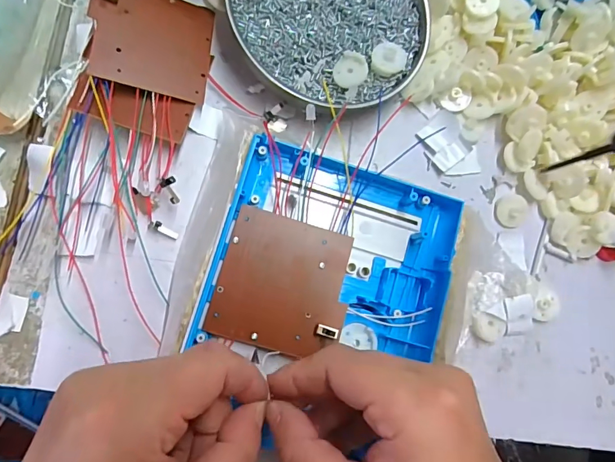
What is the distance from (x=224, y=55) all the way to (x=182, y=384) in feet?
0.727

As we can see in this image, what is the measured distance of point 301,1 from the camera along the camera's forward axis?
294mm

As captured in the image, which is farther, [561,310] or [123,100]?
[561,310]

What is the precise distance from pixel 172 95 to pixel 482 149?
8.62 inches

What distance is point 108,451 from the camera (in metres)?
0.141

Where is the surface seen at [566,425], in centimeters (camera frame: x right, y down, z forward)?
(18.1, 13.5, 29.9)

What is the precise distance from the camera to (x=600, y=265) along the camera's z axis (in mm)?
318

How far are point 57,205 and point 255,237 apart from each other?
12.5cm

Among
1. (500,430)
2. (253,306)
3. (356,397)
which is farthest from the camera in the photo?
(500,430)

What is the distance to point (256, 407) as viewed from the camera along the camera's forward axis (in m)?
0.194

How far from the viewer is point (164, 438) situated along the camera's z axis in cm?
15.3

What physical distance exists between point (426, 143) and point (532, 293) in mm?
128

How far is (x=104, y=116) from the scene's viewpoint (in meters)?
0.253

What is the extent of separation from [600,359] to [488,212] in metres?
0.132

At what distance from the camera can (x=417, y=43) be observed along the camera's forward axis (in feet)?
0.965

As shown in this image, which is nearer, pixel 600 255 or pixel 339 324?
pixel 339 324

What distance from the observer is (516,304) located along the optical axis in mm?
295

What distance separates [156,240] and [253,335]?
0.090 meters

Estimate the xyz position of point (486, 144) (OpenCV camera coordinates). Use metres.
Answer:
(0.131, -0.064, 0.316)

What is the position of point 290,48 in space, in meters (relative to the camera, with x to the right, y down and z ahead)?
(-0.011, -0.122, 0.287)

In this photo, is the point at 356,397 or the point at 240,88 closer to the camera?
the point at 356,397

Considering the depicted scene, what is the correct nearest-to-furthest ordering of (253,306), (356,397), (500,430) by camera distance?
(356,397), (253,306), (500,430)

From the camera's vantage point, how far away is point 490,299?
0.945 ft
